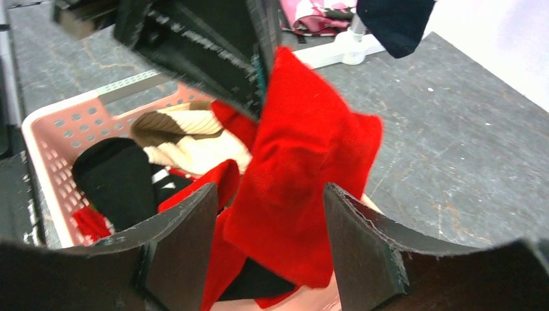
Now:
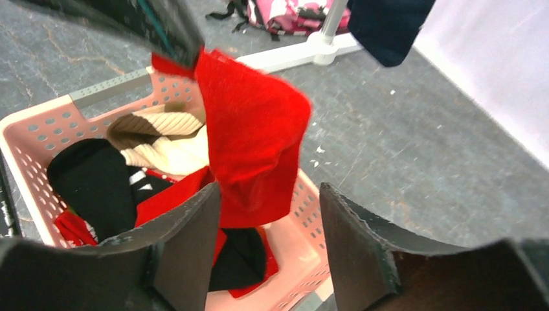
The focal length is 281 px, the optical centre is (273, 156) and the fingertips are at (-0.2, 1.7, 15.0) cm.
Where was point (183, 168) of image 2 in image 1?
[207, 167]
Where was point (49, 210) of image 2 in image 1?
[69, 204]
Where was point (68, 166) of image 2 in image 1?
[92, 164]
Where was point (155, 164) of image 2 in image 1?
[178, 163]
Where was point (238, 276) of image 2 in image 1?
[266, 284]
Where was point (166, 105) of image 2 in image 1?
[190, 103]
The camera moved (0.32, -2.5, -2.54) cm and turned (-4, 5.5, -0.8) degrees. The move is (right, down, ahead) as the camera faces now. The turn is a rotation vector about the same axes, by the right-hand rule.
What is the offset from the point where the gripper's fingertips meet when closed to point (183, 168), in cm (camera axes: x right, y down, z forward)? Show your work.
Same point in image 1: (207, 167)
Lens distortion: small
With the camera's turn undone = (207, 167) rotated by (4, -5.5, 0.8) degrees = (178, 146)
Parallax in y = 146 - 168 = -22 px
Pixels from centre = 146 - 156 = -10 px
Depth = (focal length * move down - pixels from centre * move ahead) / parallax = (281 * (-2.5) - (-10) * (-2.54)) / (-22) = (-702.5 - 25.4) / (-22) = -727.9 / (-22) = 33.1 cm
Right of the camera = (x - centre x) * depth / focal length = (183 - 273) * 33.1 / 281 = -10.6 cm
Down from the camera = (y - centre y) * depth / focal length = (168 - 156) * 33.1 / 281 = 1.4 cm
From the fingertips = (right, down, depth) - fingertips = (-10.6, 1.4, 33.1) - (-0.2, 1.7, 15.0) = (-10.4, -0.3, 18.1) cm
Would the fingertips close on that exact spot? no
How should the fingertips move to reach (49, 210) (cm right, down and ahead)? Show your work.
Same point in image 1: (69, 204)
Lens distortion: small
With the camera's turn undone = (69, 204) rotated by (4, -5.5, 0.8) degrees = (26, 184)
Parallax in y = 184 - 210 = -26 px
Pixels from centre = 184 - 156 = 28 px
Depth = (focal length * move down - pixels from centre * move ahead) / parallax = (281 * (-2.5) - 28 * (-2.54)) / (-26) = (-702.5 - (-71.12)) / (-26) = -631.38 / (-26) = 24.3 cm
Right of the camera ≈ -19.6 cm
Down from the camera ≈ 4.7 cm
From the fingertips = (right, down, depth) - fingertips = (-19.6, 4.7, 24.3) - (-0.2, 1.7, 15.0) = (-19.4, 3.0, 9.3) cm
Would the fingertips close on that exact spot? no
